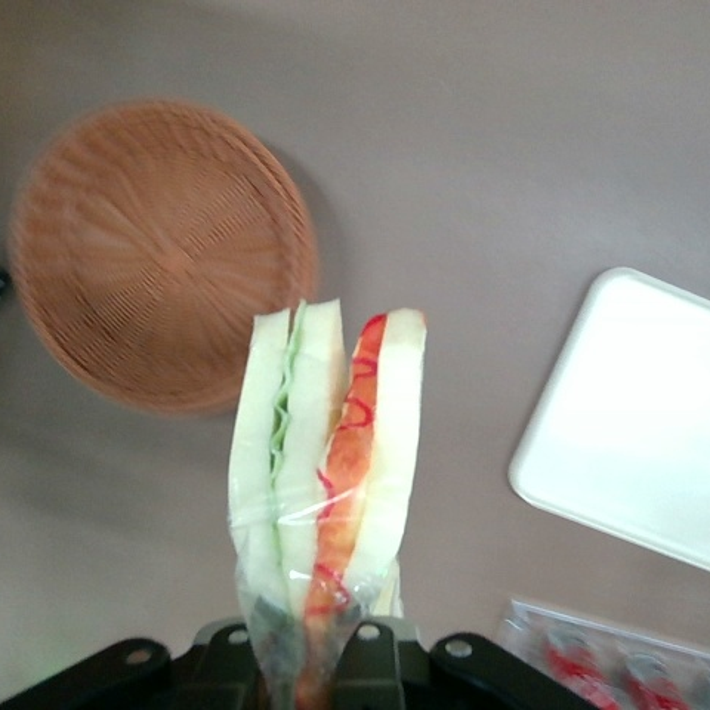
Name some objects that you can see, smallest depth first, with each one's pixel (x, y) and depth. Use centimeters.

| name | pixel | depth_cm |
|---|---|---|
| brown wicker basket | [148, 241] | 57.2 |
| red and white bottle | [570, 660] | 61.3 |

